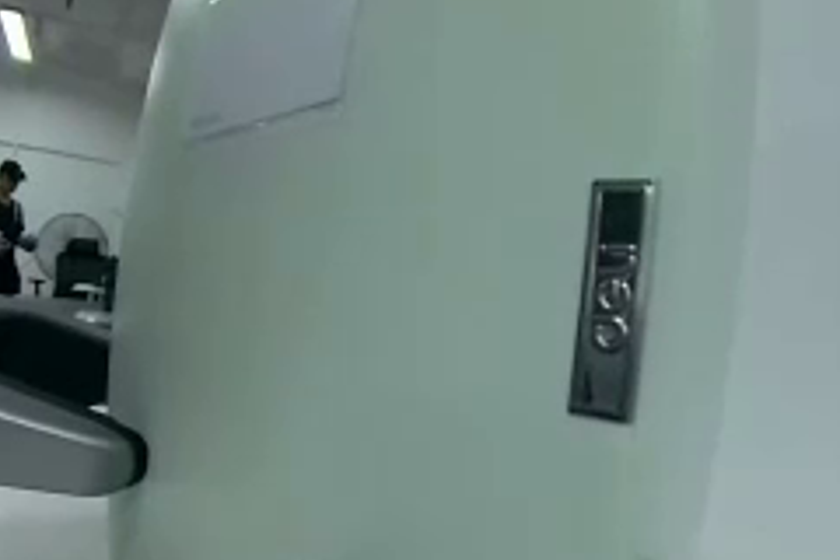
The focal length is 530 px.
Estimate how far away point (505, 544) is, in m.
0.085
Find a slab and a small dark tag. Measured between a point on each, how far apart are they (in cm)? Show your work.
Slab: pixel (435, 344), depth ≈ 9.6 cm
Small dark tag: pixel (610, 306), depth ≈ 7.9 cm
Gap across the image ≈ 2.9 cm
Depth gap = 9.6 − 7.9 = 1.7 cm
Straight-line distance = √(gap across the image² + depth gap²) = √(2.9² + 1.7²) = 3.4 cm
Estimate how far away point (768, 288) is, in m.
0.444
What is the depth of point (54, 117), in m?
4.903
